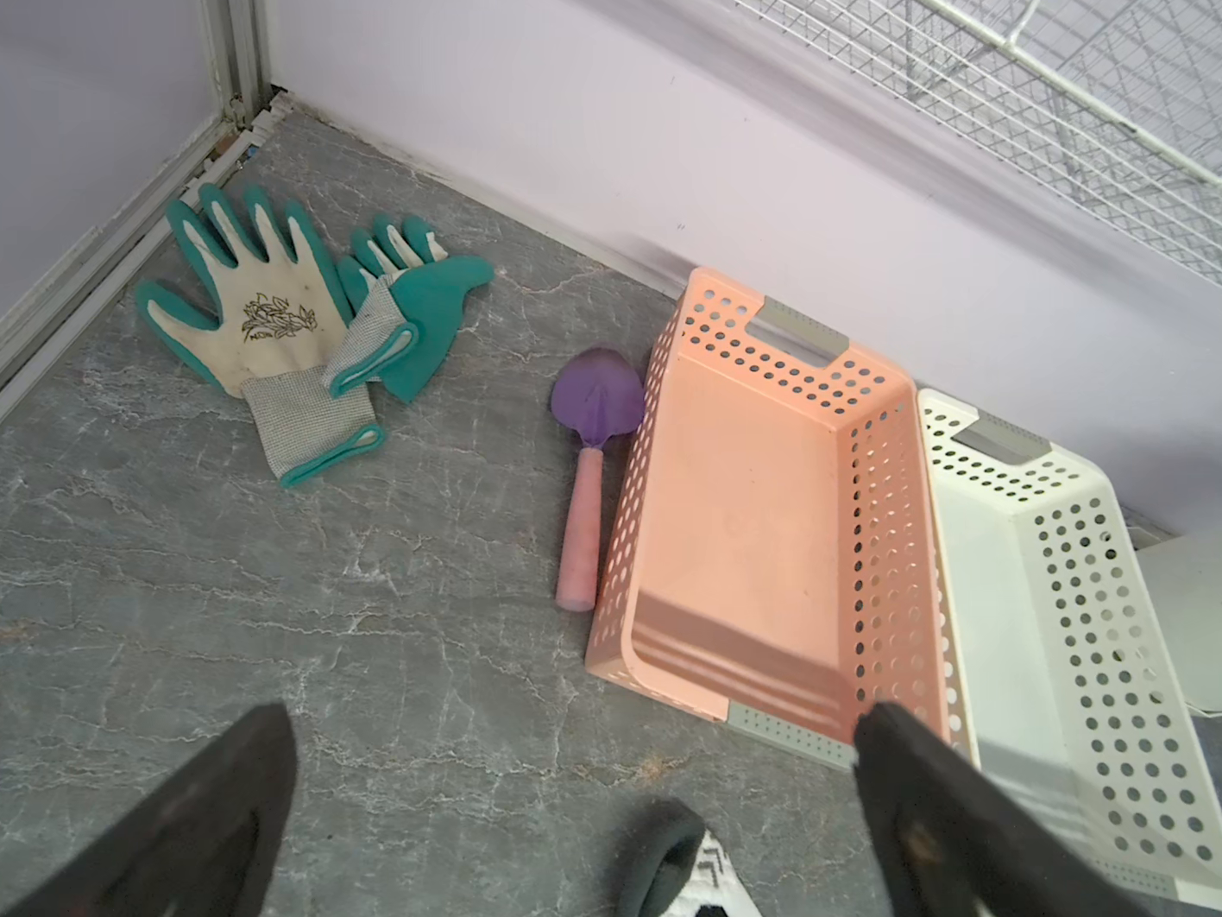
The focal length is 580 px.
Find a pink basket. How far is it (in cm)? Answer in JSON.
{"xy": [771, 598], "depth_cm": 43.6}
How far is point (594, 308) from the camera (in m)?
0.52
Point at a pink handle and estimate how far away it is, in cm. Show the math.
Pixel: (582, 544)
Edge pixels: (574, 610), (594, 448)
Span in pixels = sqrt((594 - 574)^2 + (610 - 448)^2) = 163 px
Actual span ≈ 10.3 cm
Distance = focal length * actual span / span in pixels = 580 * 10.3 / 163 = 36.7 cm
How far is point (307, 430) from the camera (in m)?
0.37
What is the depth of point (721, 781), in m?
0.37
